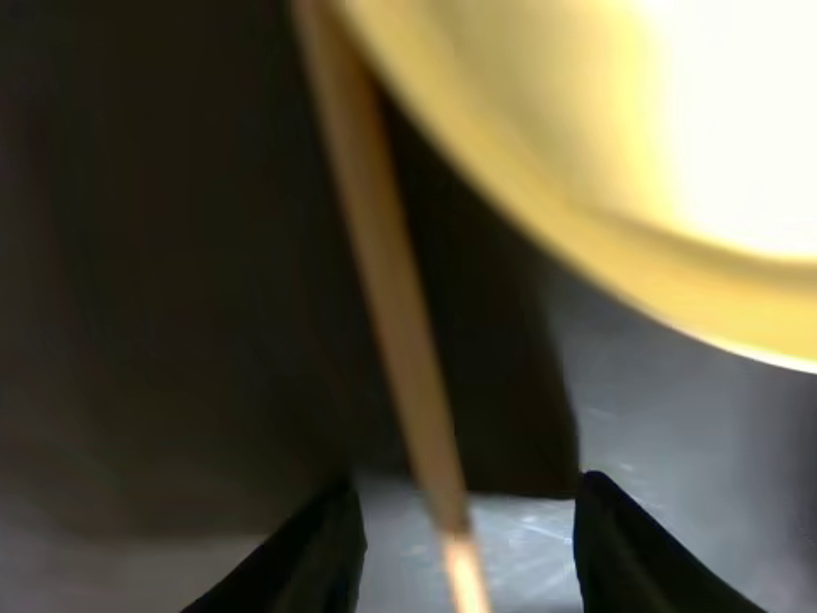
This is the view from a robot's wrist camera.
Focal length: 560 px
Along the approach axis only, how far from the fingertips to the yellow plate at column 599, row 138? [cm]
0.8 centimeters
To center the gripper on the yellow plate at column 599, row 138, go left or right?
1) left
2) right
2
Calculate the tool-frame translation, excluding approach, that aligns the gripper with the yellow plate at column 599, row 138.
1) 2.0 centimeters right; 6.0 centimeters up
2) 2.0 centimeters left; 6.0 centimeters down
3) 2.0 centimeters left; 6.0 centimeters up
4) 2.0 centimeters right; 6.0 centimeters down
1
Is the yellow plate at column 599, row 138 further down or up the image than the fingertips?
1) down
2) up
2
